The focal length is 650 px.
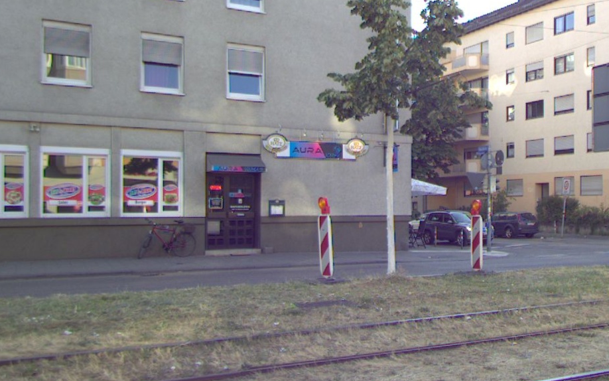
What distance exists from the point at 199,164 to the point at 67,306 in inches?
475

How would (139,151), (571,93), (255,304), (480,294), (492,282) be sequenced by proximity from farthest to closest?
(571,93) > (139,151) > (492,282) > (480,294) > (255,304)

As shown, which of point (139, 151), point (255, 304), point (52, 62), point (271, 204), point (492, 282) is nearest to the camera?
point (255, 304)

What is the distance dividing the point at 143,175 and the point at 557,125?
102ft

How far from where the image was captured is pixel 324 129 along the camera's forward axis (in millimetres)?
21989

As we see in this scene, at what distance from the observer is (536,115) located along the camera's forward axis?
4610 cm

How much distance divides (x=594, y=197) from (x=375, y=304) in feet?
121

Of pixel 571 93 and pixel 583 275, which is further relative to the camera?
pixel 571 93

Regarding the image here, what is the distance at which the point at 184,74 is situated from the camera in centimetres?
2029

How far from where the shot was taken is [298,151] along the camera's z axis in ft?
70.9

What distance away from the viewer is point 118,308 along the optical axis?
27.5ft

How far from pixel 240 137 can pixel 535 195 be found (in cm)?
2727

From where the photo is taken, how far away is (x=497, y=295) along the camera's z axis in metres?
9.34

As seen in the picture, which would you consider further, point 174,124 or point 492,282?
point 174,124

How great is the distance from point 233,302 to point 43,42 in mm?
12891

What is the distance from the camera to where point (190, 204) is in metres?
20.3

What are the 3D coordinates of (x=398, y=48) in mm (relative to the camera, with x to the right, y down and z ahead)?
(1405, -2023, 9637)

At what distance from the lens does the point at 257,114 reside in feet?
69.3

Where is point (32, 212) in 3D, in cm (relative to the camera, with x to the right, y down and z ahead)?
(-714, 56, 1882)

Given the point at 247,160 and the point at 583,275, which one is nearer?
the point at 583,275

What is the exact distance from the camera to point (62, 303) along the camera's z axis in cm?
875

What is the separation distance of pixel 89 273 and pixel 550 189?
111ft

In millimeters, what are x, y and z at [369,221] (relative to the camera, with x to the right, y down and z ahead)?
(2290, 1024, 22698)
